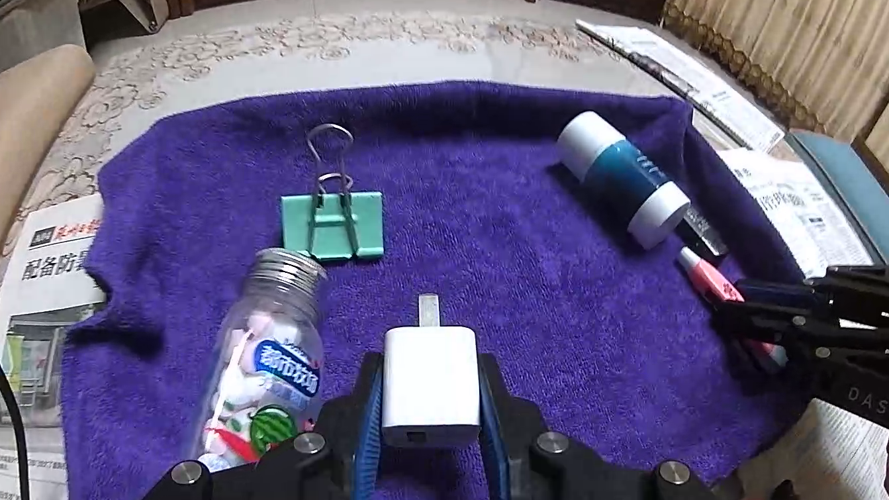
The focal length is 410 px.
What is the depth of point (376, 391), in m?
0.103
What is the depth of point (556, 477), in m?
0.068
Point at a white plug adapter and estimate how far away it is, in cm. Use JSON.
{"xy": [429, 359], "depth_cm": 10.5}
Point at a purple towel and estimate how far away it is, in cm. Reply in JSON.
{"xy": [594, 326], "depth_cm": 16.3}
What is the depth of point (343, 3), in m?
1.457
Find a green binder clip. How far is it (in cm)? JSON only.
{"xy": [322, 224], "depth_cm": 16.1}
